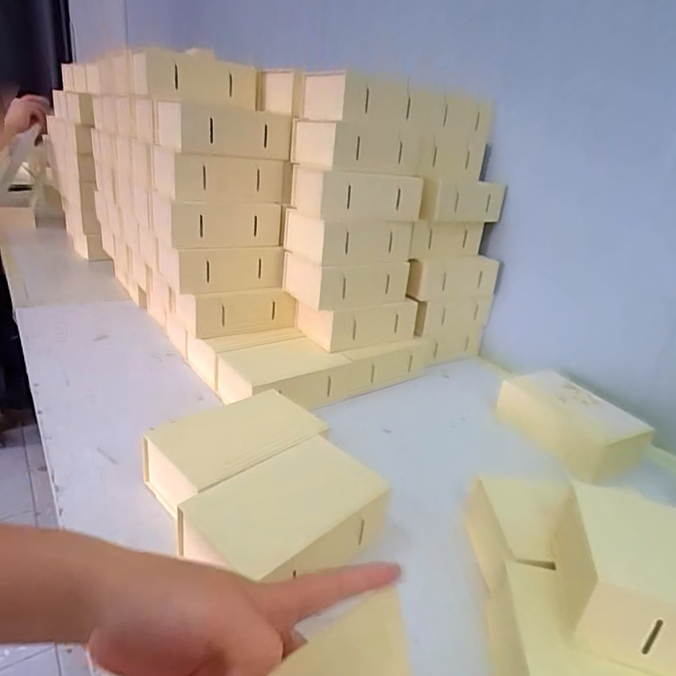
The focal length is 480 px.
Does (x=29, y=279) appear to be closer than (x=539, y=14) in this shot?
No

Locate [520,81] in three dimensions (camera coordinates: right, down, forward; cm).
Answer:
(29.1, -41.0, 76.9)

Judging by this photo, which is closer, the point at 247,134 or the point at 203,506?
the point at 203,506

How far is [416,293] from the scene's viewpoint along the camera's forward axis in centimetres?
76.4

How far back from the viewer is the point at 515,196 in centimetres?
81.8

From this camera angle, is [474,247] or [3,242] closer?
[474,247]

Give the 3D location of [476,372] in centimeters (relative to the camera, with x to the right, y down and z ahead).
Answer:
(23.0, 5.8, 79.6)

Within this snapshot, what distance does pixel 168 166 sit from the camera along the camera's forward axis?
2.206ft

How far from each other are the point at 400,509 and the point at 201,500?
236 millimetres

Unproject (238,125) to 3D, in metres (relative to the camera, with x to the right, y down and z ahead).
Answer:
(-0.134, -0.287, 0.649)

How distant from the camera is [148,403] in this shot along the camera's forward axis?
2.021 ft

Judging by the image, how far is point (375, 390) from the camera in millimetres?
724

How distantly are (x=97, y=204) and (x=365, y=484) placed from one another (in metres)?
0.910

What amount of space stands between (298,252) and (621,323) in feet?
1.619

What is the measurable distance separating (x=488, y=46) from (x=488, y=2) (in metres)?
0.080

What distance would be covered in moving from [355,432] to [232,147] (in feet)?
1.371

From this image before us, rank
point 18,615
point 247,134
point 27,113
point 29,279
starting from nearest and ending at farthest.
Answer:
point 18,615, point 247,134, point 29,279, point 27,113

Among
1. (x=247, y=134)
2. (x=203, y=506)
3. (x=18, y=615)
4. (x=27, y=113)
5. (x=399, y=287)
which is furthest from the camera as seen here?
(x=27, y=113)

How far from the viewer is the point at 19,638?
8.69 inches

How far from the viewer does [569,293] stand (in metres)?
0.778

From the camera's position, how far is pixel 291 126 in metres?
0.674

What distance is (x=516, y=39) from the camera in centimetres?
70.2

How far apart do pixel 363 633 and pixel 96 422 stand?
17.38 inches
